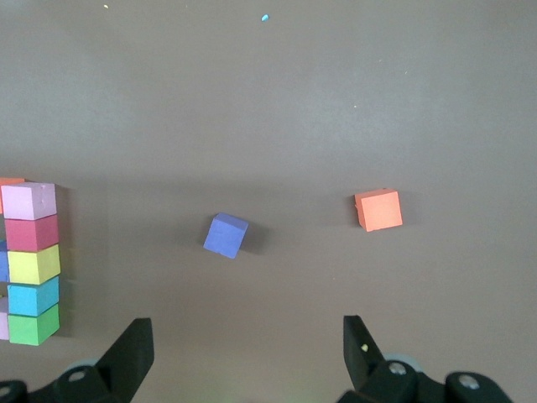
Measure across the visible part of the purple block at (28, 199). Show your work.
Real size ≈ 7.1 cm
Opposite edges: (27, 182), (30, 219)
Size in pixels = √((30 − 27)² + (219 − 182)²) = 37 px
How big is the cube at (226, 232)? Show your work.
Real size ≈ 7.5 cm
Opposite edges: (219, 253), (233, 216)
Size in pixels = √((233 − 219)² + (253 − 216)²) = 40 px
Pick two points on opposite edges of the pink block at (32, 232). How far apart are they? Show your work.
Real size ≈ 6.0 cm
Opposite edges: (31, 221), (34, 251)
Size in pixels = √((34 − 31)² + (251 − 221)²) = 30 px
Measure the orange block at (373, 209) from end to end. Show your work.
Real size ≈ 6.8 cm
Opposite edges: (358, 213), (398, 205)
Size in pixels = √((398 − 358)² + (213 − 205)²) = 41 px
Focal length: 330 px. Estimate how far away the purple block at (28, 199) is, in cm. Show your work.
Distance = focal length × real size ÷ size in pixels = 330 × 7.1 ÷ 37 = 63.3 cm
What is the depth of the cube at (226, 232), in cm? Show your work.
Distance = focal length × real size ÷ size in pixels = 330 × 7.5 ÷ 40 = 61.9 cm
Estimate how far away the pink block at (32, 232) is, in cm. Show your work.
Distance = focal length × real size ÷ size in pixels = 330 × 6.0 ÷ 30 = 66.0 cm
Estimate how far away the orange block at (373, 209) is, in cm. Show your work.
Distance = focal length × real size ÷ size in pixels = 330 × 6.8 ÷ 41 = 54.7 cm
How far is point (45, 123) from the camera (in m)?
0.629
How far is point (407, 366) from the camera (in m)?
0.107
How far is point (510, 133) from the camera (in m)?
0.567
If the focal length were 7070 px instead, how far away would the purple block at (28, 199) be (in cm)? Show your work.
Distance = focal length × real size ÷ size in pixels = 7070 × 7.1 ÷ 37 = 1356.7 cm
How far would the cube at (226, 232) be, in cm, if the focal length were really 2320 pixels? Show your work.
Distance = focal length × real size ÷ size in pixels = 2320 × 7.5 ÷ 40 = 435.0 cm
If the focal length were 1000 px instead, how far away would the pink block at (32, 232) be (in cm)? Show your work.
Distance = focal length × real size ÷ size in pixels = 1000 × 6.0 ÷ 30 = 200.0 cm
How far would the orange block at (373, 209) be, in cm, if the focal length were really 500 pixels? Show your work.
Distance = focal length × real size ÷ size in pixels = 500 × 6.8 ÷ 41 = 82.9 cm
